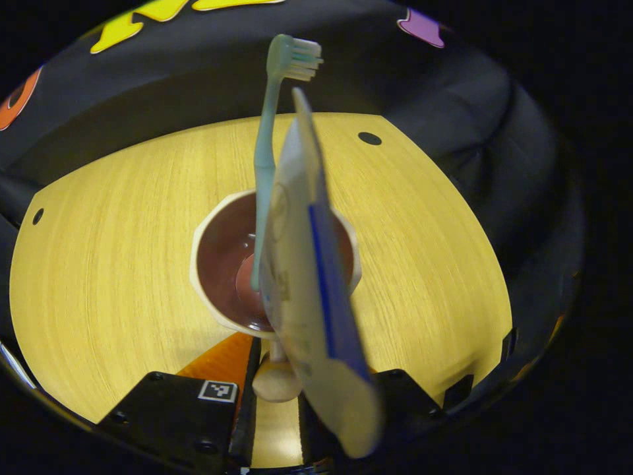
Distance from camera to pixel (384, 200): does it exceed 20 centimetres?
yes
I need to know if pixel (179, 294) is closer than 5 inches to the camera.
no
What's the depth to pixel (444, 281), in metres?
Somewhere near 0.321 metres.
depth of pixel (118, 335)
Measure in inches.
The camera is 7.2 inches from pixel (118, 335).
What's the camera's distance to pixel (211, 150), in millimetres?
I'd say 361 millimetres.
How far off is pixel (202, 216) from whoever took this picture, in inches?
I'd say 11.9 inches.
